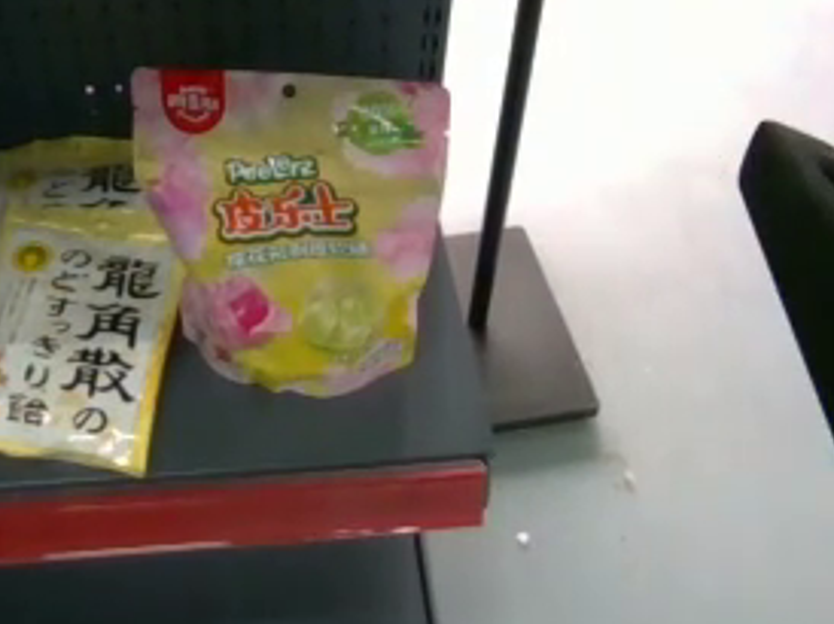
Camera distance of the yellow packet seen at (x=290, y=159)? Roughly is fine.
54 cm
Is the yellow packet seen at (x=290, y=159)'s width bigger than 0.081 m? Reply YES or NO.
YES
